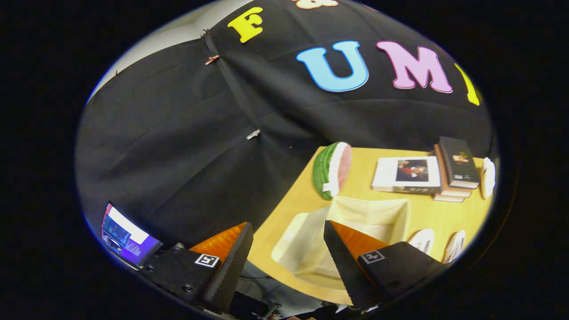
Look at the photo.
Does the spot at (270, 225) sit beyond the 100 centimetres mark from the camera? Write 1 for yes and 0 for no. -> 0
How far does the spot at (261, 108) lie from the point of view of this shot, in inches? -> 35.6 inches
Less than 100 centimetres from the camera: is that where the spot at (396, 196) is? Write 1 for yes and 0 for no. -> 1
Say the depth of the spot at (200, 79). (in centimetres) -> 65.0 centimetres
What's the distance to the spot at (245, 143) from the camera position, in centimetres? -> 98.3 centimetres
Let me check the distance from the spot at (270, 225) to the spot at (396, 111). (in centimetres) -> 87.4 centimetres
